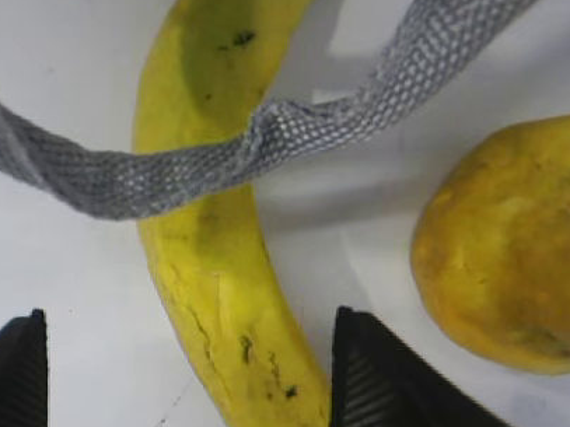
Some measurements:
Measured from the fingertips, the banana at (219, 240) is 5.9 cm away.
The side of the gripper that the pear at (528, 240) is on is the right.
Measured along the approach axis, the fingertips are short of the pear at (528, 240) by 4.3 cm.
